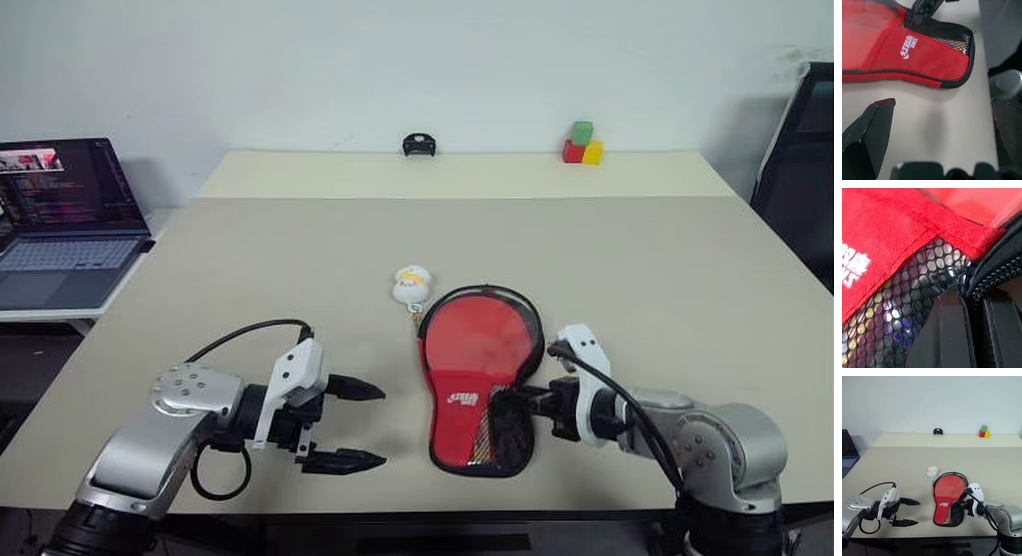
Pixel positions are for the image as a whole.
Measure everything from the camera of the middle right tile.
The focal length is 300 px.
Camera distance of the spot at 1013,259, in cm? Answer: 7.7cm
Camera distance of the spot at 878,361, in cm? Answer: 10.7cm
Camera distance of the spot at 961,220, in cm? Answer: 9.6cm
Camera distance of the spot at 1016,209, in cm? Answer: 7.9cm
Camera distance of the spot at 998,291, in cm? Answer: 8.4cm
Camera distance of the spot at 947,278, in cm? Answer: 9.5cm
